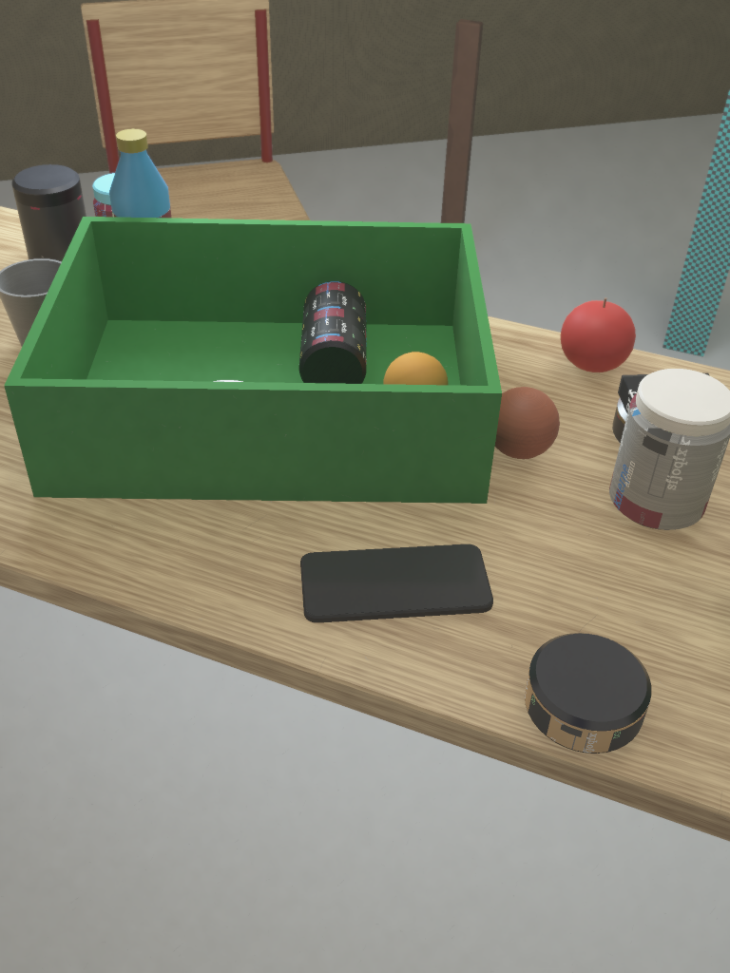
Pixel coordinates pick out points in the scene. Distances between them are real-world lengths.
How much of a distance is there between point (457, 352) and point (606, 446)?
0.633 ft

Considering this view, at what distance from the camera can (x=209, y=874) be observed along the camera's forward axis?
1563 mm

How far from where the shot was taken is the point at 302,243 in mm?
1027

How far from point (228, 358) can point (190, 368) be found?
42 millimetres

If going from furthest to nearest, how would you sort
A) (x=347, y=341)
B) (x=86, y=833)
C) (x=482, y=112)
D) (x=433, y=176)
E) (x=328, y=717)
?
(x=482, y=112), (x=433, y=176), (x=328, y=717), (x=86, y=833), (x=347, y=341)

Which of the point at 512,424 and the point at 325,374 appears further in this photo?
the point at 325,374

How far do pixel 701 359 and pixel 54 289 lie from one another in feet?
7.115

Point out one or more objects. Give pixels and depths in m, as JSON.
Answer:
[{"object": "can", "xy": [334, 335], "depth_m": 0.951}, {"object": "jar", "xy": [671, 448], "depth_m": 0.793}]

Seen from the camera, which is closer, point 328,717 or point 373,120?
point 328,717

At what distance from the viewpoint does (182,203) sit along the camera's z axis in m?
2.322

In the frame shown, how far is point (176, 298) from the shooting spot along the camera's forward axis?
1.069 metres

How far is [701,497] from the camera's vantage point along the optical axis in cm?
83.1

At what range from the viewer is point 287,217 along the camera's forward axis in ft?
7.486

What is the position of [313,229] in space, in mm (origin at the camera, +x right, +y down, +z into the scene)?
(-53, -265, 1017)

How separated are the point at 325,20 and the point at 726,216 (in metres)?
1.698

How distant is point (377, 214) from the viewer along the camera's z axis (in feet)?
10.911

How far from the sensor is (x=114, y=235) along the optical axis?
1.020 metres

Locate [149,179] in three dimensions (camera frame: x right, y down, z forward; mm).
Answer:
(-220, -314, 1009)
